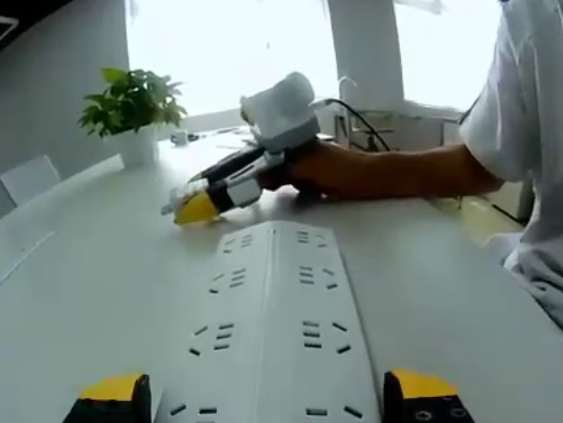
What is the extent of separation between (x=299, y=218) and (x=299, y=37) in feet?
7.68

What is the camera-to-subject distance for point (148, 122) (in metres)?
0.74

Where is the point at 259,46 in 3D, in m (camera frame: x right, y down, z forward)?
(-0.159, -1.430, 2.068)

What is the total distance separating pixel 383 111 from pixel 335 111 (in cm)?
53.3

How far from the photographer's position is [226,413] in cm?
7.8

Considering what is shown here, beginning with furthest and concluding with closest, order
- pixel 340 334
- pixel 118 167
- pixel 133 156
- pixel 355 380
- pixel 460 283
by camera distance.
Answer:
pixel 118 167, pixel 133 156, pixel 460 283, pixel 340 334, pixel 355 380

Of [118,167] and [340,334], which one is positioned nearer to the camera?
[340,334]

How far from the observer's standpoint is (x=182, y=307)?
0.18 metres

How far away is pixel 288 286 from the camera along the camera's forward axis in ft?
0.48

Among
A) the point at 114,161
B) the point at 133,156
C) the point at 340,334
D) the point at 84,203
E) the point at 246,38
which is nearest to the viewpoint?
the point at 340,334

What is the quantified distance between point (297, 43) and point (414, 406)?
8.314ft

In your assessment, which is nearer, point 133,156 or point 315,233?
point 315,233

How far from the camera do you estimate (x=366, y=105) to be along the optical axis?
2.26 meters

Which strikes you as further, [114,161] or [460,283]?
[114,161]

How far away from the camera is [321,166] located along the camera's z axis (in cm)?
31.8

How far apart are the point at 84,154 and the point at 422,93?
3157 mm

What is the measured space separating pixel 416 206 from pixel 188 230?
27.4cm

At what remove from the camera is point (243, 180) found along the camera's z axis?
0.28 meters

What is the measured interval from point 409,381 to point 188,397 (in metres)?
0.09

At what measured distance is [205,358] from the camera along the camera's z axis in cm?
10.5

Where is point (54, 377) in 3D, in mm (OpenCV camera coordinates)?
(-150, 104, 110)

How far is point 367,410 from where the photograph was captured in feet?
0.27

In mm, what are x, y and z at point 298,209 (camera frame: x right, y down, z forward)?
(20, -2, 329)
